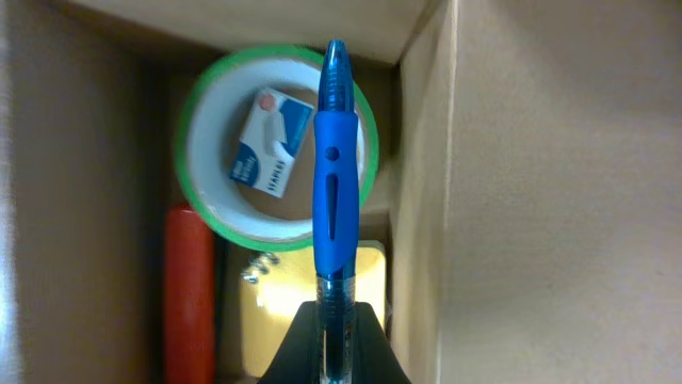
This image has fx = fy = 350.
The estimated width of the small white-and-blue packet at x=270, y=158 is 3 cm.
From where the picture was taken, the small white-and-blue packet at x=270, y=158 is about 19 cm away.
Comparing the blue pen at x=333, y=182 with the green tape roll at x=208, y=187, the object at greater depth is the green tape roll.
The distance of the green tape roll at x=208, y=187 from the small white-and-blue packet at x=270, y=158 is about 4 cm.
